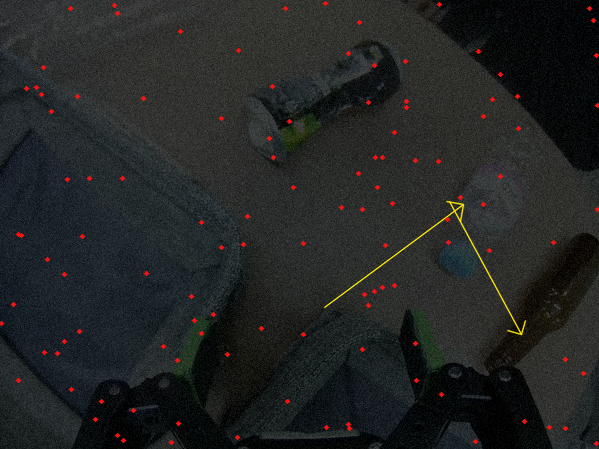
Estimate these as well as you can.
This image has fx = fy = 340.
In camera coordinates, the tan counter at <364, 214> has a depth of 277 millimetres.
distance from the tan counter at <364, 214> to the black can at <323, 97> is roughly 101 millimetres
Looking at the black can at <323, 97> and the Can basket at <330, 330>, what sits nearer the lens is the Can basket.
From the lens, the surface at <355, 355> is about 246 millimetres away.
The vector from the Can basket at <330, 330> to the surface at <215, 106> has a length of 205 millimetres.
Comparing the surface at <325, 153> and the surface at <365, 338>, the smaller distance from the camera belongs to the surface at <365, 338>.
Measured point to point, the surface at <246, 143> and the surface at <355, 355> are 191 millimetres apart.
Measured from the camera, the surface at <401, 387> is 249 millimetres away.
